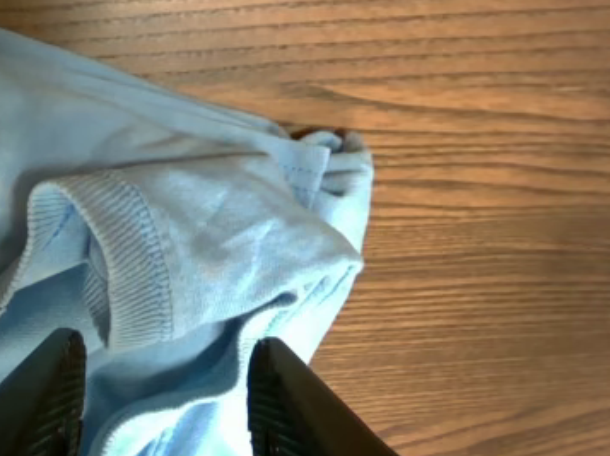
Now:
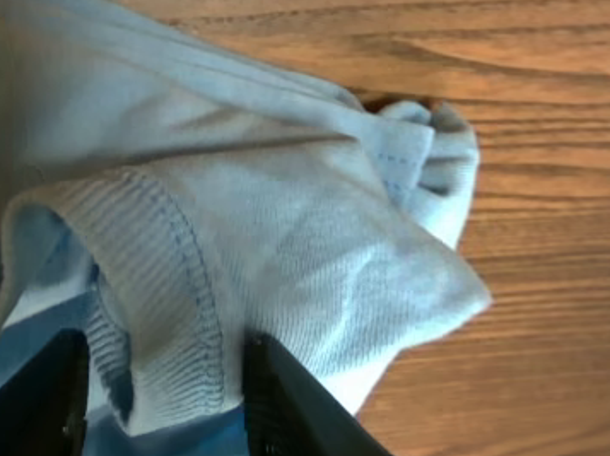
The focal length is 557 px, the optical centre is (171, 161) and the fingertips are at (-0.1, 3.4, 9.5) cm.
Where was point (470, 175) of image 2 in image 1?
[365, 183]
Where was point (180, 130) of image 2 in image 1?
[144, 149]
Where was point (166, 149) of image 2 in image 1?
[134, 161]
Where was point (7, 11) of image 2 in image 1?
[29, 69]
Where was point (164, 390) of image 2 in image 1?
[132, 319]
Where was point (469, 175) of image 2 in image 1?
[363, 182]
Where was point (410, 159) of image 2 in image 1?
[314, 170]
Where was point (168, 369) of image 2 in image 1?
[134, 305]
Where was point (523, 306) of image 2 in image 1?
[441, 299]
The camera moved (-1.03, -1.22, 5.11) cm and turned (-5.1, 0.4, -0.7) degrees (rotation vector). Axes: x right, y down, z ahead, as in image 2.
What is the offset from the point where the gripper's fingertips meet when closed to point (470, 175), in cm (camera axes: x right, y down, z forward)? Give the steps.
Same point in image 1: (365, 183)
Lens distortion: small
Without the rotation = (365, 183) rotated by (5.1, -0.4, 0.7) degrees = (361, 136)
Shift in x = 361 - 470 = -109 px
Pixels from centre = 361 - 171 = 190 px
Depth = (focal length × move right - pixels from centre × move ahead) / shift = (557 × (-1.03) - 190 × 5.11) / (-109) = (-573.71 - 970.9) / (-109) = -1544.61 / (-109) = 14.2 cm
Right of the camera = (x - centre x) × depth / focal length = (470 - 171) × 14.2 / 557 = 7.6 cm
Down from the camera = (y - centre y) × depth / focal length = (175 - 161) × 14.2 / 557 = 0.4 cm
Offset = (right, down, depth) - fingertips = (7.6, 0.4, 14.2) - (-0.1, 3.4, 9.5) = (7.7, -3.0, 4.7) cm
Between the fingers? no
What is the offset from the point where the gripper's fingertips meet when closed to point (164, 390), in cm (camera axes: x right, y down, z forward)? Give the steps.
Same point in image 1: (132, 319)
Lens distortion: small
Without the rotation = (132, 319) rotated by (5.1, -0.4, 0.7) degrees = (127, 266)
Shift in y = 266 - 390 = -124 px
Pixels from centre = 266 - 161 = 105 px
Depth = (focal length × move down - pixels from centre × move ahead) / shift = (557 × (-1.22) - 105 × 5.11) / (-124) = (-679.54 - 536.55) / (-124) = -1216.09 / (-124) = 9.8 cm
Right of the camera = (x - centre x) × depth / focal length = (164 - 171) × 9.8 / 557 = -0.1 cm
Down from the camera = (y - centre y) × depth / focal length = (390 - 161) × 9.8 / 557 = 4.0 cm
Offset = (right, down, depth) - fingertips = (-0.1, 4.0, 9.8) - (-0.1, 3.4, 9.5) = (0.0, 0.6, 0.3) cm
Between the fingers? yes
